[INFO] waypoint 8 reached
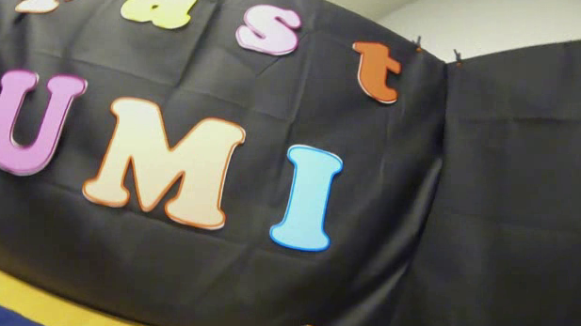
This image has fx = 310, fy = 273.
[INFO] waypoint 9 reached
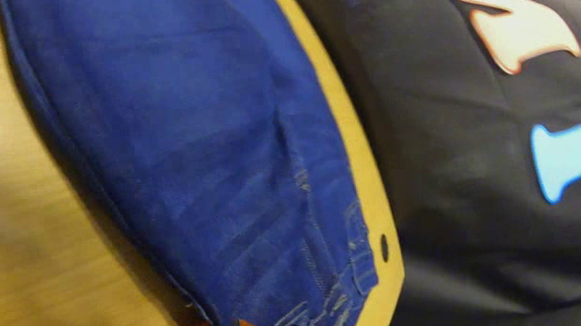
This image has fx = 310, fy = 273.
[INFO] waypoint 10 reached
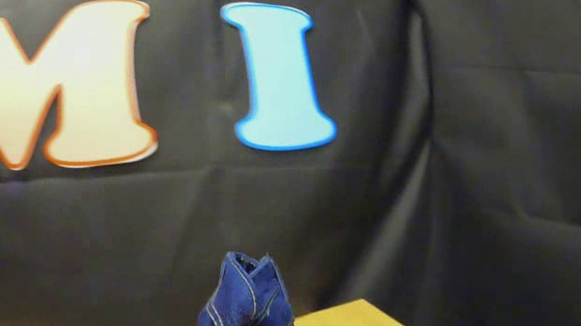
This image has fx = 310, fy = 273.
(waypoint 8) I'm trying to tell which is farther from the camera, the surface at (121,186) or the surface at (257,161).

The surface at (257,161)

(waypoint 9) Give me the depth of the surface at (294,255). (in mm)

Approx. 214mm

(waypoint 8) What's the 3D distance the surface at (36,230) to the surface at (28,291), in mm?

Approx. 196mm

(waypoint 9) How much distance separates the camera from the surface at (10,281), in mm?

Approx. 65mm

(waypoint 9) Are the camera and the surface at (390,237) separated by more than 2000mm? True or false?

False

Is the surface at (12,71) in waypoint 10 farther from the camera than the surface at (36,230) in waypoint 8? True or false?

False

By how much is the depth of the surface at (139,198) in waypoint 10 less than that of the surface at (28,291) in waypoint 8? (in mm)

127mm

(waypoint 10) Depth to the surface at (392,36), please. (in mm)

Approx. 602mm

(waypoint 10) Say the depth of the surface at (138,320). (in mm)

Approx. 358mm

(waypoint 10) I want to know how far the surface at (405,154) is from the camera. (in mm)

Approx. 624mm

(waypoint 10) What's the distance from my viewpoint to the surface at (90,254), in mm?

Approx. 328mm

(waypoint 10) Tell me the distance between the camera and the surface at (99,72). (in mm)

Approx. 325mm

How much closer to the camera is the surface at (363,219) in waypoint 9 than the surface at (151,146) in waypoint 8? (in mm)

225mm

